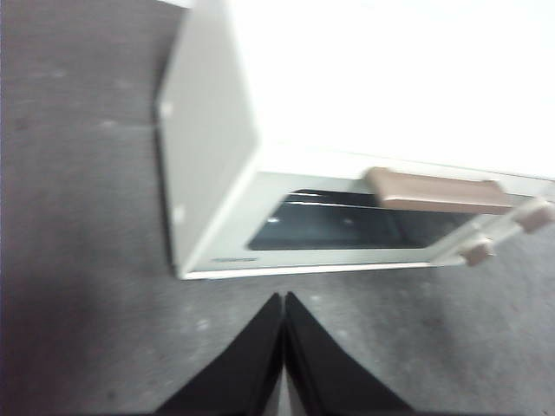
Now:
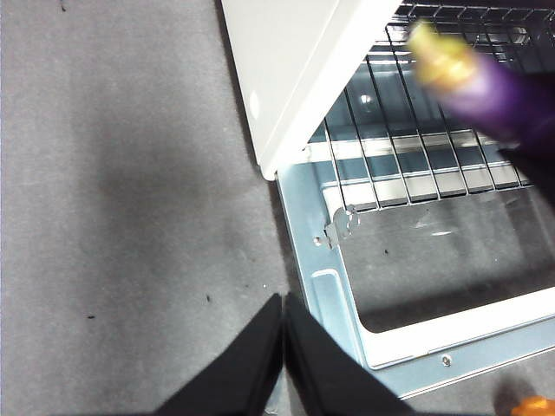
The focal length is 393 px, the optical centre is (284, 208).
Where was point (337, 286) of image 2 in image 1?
hidden
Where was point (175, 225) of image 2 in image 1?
[89, 320]
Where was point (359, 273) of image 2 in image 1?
hidden
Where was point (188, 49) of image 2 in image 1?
[124, 169]
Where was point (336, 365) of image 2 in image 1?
on the gripper
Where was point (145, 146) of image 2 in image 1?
[71, 246]
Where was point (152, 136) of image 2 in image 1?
[79, 237]
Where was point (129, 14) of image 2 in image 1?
[75, 136]
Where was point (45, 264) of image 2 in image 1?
out of view
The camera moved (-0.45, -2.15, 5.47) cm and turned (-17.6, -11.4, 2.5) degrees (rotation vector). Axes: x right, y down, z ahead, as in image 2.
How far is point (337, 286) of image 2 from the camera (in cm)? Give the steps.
In image 1: hidden, so can't triangulate
Depth ≈ 26.1 cm
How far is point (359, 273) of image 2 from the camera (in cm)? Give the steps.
In image 1: hidden, so can't triangulate
Depth ≈ 31.3 cm
